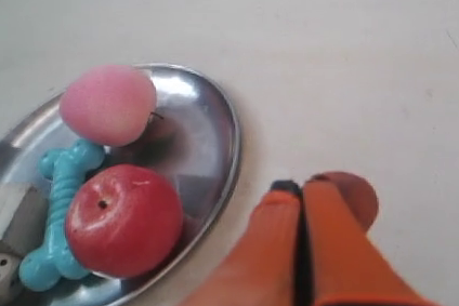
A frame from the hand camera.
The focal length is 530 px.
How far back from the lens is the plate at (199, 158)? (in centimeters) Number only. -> 48.6
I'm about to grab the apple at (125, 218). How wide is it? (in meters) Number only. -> 0.080
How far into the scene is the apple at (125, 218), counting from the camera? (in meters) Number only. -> 0.369
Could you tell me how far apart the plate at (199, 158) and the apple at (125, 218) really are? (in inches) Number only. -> 4.8
